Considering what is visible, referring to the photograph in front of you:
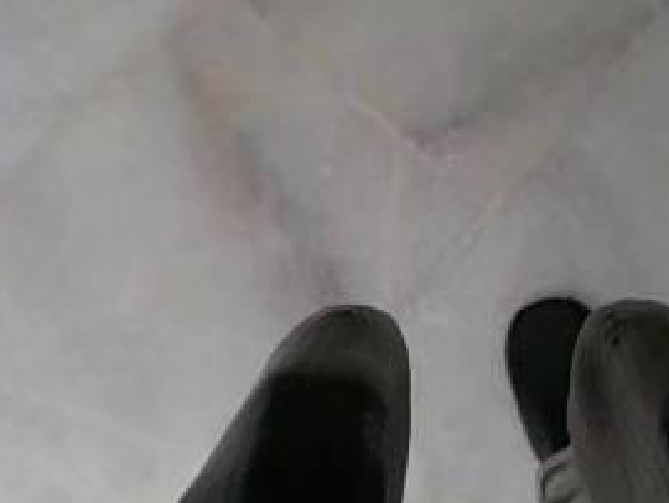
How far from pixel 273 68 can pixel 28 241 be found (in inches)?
8.48

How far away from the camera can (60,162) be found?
0.732m

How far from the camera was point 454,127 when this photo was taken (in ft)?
2.204

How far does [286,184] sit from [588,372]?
1.994 feet

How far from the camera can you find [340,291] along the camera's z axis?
2.258 ft

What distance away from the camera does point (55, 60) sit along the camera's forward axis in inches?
28.88

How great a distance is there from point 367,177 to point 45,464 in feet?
1.013

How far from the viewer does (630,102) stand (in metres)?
0.647

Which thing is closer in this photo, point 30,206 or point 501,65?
point 501,65

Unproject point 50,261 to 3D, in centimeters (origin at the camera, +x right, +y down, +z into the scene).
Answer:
(-20.0, 0.7, 73.3)

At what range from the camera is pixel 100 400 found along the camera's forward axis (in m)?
0.725

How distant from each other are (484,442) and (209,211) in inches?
9.66

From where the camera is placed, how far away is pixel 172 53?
0.715 metres

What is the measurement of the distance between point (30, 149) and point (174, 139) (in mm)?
107

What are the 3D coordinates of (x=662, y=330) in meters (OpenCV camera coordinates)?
(0.029, 0.007, 0.087)

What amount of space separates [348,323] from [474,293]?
0.584 metres

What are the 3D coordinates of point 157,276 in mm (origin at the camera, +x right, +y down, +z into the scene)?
(-122, 18, 716)

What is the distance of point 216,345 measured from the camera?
0.707m

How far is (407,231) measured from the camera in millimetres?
678
